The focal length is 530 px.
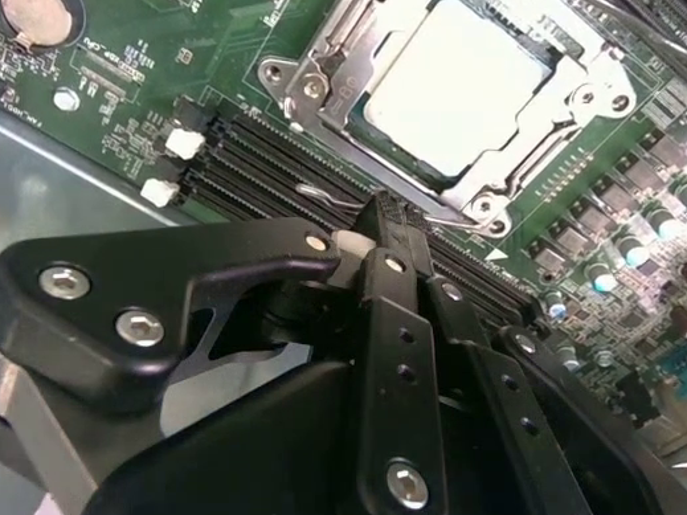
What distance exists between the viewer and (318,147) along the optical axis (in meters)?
0.176

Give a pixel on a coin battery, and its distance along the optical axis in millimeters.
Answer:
(37, 7), 152 millimeters

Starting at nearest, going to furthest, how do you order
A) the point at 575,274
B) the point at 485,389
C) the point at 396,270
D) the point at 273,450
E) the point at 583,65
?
1. the point at 273,450
2. the point at 485,389
3. the point at 396,270
4. the point at 583,65
5. the point at 575,274

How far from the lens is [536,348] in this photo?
0.385 ft

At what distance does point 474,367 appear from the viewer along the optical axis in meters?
0.095

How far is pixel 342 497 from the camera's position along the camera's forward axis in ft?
0.205

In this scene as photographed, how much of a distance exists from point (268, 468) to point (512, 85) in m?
0.132

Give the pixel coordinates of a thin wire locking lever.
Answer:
(319, 192)

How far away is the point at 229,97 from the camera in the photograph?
0.169 meters

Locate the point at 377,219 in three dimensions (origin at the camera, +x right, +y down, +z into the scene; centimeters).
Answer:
(0.9, -1.0, 14.2)

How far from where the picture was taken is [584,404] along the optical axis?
0.103m

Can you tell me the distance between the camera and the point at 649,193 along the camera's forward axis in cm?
17.9

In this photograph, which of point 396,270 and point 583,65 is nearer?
point 396,270

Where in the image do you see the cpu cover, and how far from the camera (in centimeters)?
(336,28), 15.0 centimeters

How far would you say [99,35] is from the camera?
16.1 centimetres

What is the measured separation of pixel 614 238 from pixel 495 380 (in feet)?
0.413

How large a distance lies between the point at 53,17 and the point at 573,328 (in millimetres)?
214

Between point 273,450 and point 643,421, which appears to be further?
point 643,421

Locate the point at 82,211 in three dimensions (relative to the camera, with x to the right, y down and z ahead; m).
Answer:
(-0.085, -0.015, 0.172)

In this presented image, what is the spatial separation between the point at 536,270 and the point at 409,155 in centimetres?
7.0
